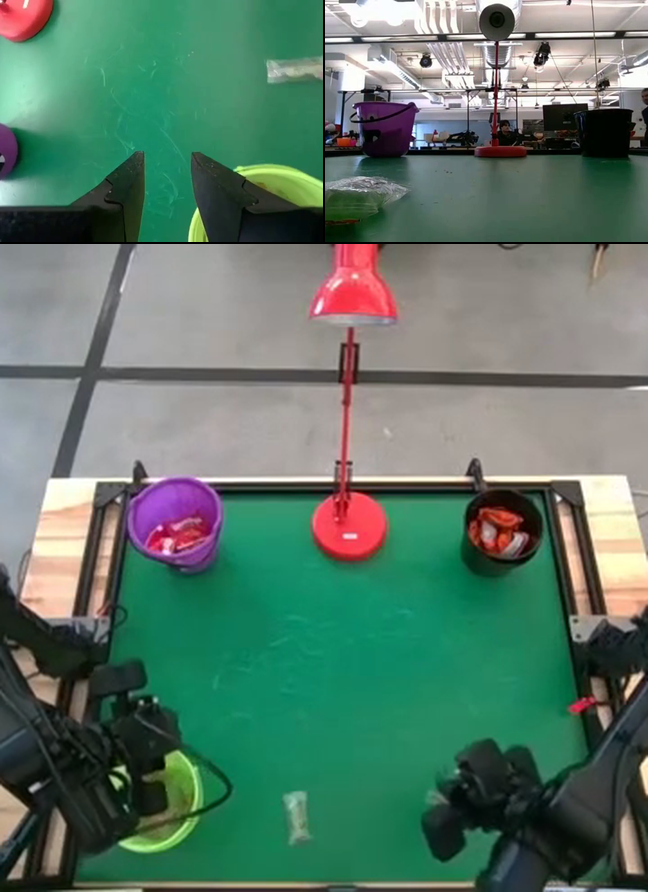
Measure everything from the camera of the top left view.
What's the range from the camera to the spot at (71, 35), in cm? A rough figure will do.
Approximately 42 cm
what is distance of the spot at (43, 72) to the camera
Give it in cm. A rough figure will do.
Approximately 42 cm
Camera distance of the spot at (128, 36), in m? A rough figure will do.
Approximately 0.39 m
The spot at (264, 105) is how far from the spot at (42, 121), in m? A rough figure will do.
Approximately 0.38 m
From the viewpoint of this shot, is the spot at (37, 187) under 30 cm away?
No
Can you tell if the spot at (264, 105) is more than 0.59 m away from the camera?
No
